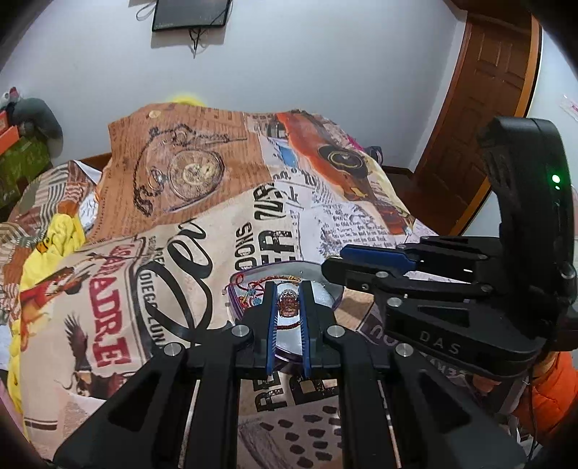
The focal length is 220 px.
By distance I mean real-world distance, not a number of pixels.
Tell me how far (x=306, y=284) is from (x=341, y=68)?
1.553m

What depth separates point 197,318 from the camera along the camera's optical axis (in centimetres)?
19.1

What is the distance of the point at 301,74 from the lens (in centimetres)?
112.2

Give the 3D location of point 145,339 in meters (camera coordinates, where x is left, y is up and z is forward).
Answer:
(0.131, -0.097, 0.153)

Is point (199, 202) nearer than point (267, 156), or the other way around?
point (199, 202)

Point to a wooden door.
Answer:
(479, 119)

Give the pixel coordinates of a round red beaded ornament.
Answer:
[287,305]

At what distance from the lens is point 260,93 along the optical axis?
1.150 meters

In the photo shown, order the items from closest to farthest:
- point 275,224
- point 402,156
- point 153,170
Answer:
point 275,224, point 153,170, point 402,156

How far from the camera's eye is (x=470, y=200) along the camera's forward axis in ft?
4.515

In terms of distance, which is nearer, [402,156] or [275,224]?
[275,224]

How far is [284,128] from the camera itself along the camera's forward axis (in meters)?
0.667

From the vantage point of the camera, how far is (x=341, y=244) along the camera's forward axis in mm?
273

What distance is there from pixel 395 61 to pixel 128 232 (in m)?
1.875

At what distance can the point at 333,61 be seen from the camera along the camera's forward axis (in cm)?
109.4

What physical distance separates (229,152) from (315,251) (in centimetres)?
32.5

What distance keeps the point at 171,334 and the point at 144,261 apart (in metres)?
0.084

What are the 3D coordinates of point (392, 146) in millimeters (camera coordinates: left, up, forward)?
(-937, 787, 1770)

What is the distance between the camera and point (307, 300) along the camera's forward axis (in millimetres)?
101
